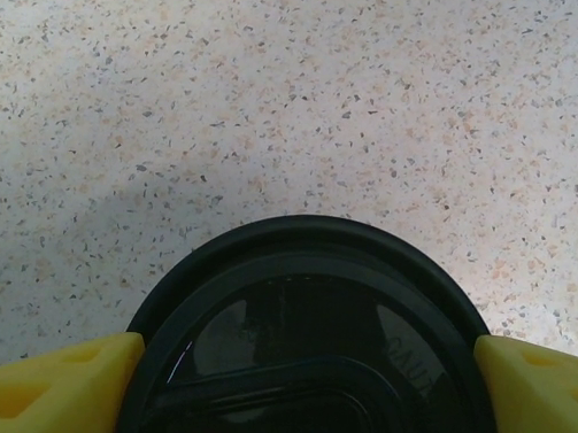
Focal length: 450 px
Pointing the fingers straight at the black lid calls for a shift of 0 millimeters to the right and 7 millimeters up.
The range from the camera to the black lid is 88 millimeters.
